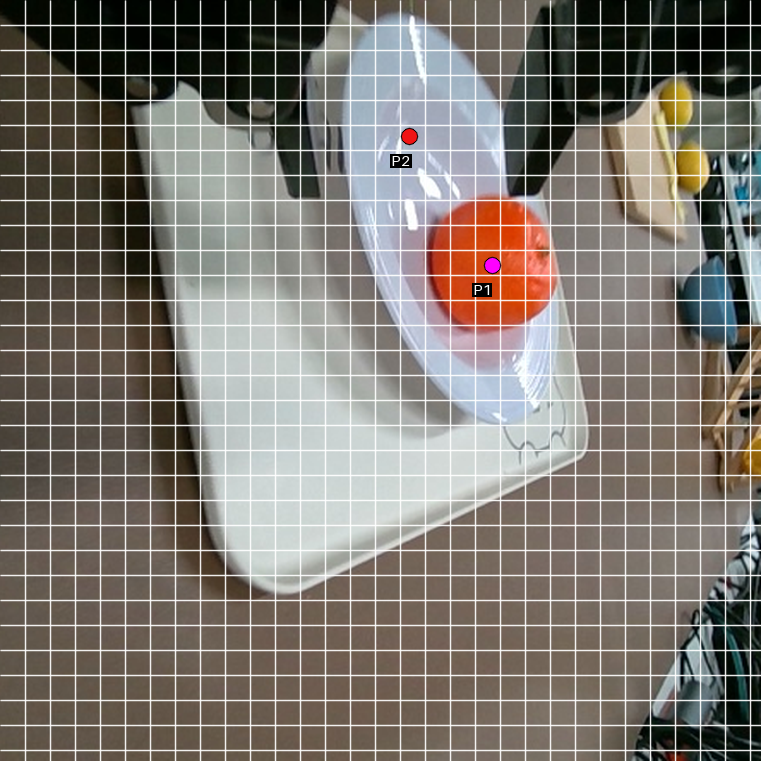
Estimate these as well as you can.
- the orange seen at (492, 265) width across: 7 cm
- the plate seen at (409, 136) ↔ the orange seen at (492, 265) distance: 9 cm
